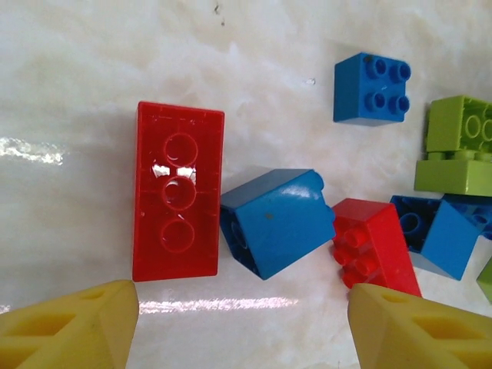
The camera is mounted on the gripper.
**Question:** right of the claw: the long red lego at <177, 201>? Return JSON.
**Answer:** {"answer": false}

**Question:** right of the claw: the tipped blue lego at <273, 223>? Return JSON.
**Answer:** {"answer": true}

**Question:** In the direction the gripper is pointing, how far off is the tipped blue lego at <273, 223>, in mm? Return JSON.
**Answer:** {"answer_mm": 30}

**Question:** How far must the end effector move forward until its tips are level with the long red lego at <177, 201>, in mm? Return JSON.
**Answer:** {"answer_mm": 29}

